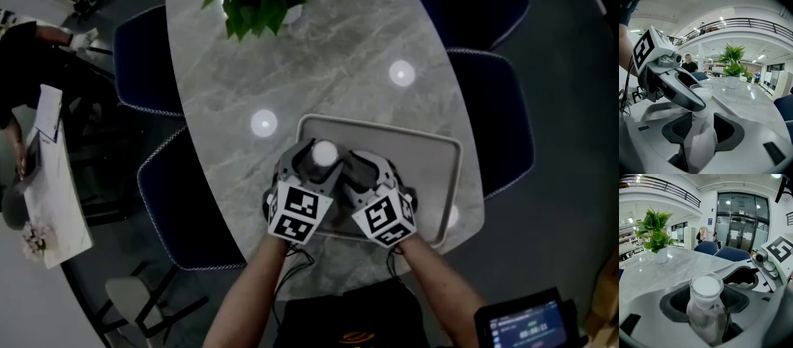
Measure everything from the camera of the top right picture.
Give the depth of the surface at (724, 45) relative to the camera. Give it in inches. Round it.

around 105 in

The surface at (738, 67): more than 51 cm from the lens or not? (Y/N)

N

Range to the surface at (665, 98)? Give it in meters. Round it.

around 0.21 m

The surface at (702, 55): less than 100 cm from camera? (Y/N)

N

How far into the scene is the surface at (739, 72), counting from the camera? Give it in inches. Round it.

around 13 in

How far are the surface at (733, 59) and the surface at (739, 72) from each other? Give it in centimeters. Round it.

around 10 cm

